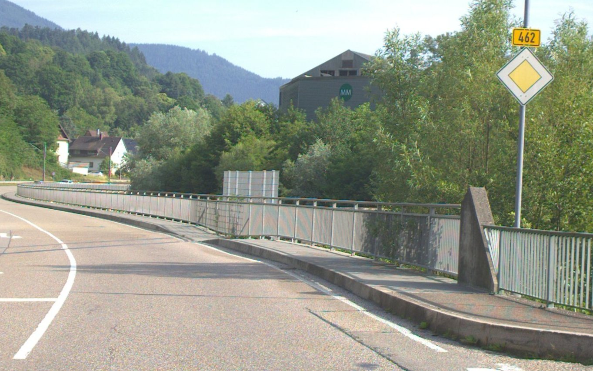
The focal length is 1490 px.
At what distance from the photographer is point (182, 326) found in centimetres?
1763

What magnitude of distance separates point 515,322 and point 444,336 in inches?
33.6

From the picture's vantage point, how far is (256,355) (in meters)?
14.4

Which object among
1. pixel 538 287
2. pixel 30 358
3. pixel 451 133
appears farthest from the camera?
pixel 451 133

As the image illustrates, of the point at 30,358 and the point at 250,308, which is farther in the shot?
the point at 250,308

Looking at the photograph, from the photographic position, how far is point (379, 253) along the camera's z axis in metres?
30.5

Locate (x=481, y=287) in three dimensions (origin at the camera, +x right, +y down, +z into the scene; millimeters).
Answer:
(2674, 1463, 21575)

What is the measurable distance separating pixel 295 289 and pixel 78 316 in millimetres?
6243

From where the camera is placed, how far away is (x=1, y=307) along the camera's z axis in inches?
801

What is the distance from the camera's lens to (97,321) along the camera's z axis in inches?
713

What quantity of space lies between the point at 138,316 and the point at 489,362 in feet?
19.6

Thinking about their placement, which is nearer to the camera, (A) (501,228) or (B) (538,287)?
(B) (538,287)

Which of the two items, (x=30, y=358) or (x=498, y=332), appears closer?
(x=30, y=358)

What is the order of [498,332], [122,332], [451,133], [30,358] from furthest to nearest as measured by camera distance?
[451,133]
[122,332]
[498,332]
[30,358]

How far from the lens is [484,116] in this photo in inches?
998

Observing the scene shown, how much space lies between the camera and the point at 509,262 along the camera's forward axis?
20.0 meters

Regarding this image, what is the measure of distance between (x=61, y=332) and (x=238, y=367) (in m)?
3.90

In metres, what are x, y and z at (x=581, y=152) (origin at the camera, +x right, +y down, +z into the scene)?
(4.84, -0.56, 25.36)

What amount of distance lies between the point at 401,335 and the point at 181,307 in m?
4.77

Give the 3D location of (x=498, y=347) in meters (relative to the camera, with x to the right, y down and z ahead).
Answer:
(2.04, 1.62, 15.03)

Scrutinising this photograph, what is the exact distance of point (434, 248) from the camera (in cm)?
2547

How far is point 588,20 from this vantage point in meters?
27.6

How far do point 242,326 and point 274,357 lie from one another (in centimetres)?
354
